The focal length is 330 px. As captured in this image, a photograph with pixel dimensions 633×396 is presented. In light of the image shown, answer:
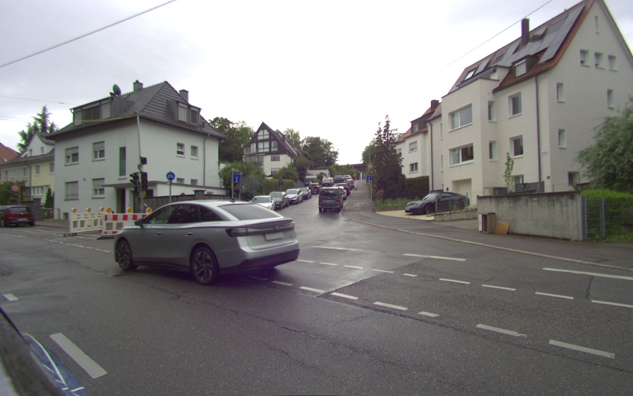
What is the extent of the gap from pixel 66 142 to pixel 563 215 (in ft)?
118

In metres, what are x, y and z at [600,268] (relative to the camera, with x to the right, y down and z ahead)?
(5.77, 1.38, 6.57)

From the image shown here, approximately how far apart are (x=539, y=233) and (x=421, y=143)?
112ft

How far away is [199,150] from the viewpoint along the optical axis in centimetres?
2926

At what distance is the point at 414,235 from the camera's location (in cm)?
1255

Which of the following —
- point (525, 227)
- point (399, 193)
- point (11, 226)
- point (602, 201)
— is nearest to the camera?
point (602, 201)

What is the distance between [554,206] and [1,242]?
834 inches

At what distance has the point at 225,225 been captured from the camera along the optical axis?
222 inches

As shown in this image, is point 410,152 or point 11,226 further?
point 410,152

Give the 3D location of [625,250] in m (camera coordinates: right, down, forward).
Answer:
(7.69, 1.27, 8.05)

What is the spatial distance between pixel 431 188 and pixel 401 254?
86.2 feet

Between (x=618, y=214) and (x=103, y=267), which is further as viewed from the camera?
(x=618, y=214)

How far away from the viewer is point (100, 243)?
42.5 feet

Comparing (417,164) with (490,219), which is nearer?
(490,219)

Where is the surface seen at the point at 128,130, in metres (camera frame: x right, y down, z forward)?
(-13.87, -4.85, 24.95)

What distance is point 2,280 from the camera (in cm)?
665

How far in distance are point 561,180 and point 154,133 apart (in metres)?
28.9

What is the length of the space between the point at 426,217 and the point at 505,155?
9.86 meters

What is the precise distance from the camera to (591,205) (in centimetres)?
1050

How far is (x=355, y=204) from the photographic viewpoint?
108 feet

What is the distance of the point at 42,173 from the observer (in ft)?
142

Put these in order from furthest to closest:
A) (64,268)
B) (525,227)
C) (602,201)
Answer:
(525,227) > (602,201) > (64,268)

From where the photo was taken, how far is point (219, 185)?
103 feet
